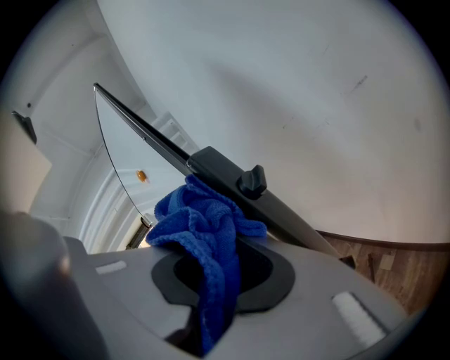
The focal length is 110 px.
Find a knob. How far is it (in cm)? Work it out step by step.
Position in the image: (252, 182)
Edge pixels: (242, 194), (263, 172)
Size in the image = sqrt((263 - 242)^2 + (194 - 172)^2) = 30 px
Actual size: about 2.9 cm
Distance = focal length * actual size / size in the image = 110 * 2.9 / 30 = 10.6 cm
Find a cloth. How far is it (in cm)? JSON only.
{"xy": [204, 225], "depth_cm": 8.5}
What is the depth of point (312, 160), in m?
0.373
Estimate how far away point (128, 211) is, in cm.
117.1
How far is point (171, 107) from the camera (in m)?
0.804
